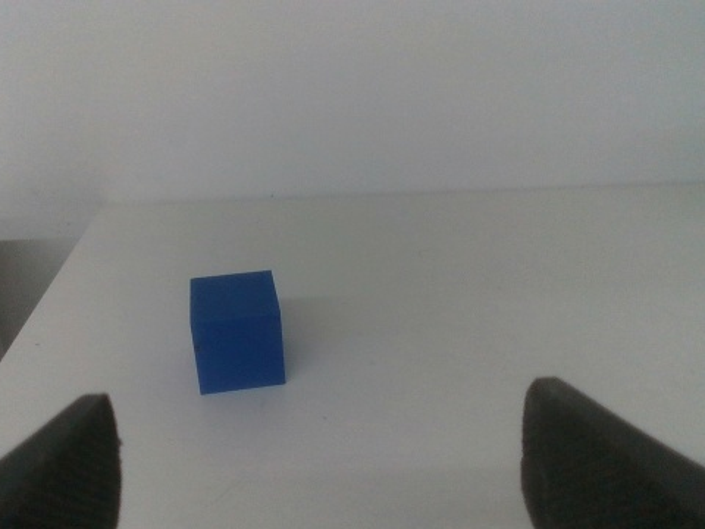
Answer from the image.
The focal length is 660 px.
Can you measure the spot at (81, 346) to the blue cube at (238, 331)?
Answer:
13.6 centimeters
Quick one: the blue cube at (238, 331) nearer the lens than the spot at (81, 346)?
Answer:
yes
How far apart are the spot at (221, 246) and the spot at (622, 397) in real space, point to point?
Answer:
32.7 centimeters
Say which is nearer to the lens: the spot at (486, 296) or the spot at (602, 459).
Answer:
the spot at (602, 459)
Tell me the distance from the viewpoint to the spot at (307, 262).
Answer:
52.5 centimeters
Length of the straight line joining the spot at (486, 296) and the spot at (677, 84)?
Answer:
28.6 centimeters
